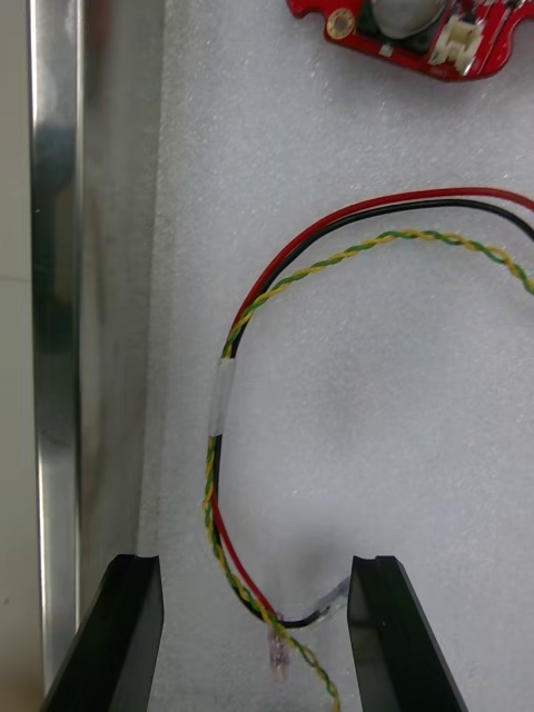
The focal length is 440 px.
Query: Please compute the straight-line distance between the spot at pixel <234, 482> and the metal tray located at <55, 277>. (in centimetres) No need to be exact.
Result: approx. 8 cm
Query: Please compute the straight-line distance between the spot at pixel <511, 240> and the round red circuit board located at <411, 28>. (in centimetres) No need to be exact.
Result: approx. 5 cm
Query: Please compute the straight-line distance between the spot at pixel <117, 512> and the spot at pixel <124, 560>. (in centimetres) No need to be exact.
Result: approx. 3 cm
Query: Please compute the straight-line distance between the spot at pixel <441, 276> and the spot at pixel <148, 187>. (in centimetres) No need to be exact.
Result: approx. 8 cm
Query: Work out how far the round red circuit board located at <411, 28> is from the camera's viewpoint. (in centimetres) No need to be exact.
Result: approx. 9 cm
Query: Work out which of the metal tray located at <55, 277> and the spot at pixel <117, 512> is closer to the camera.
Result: the metal tray located at <55, 277>
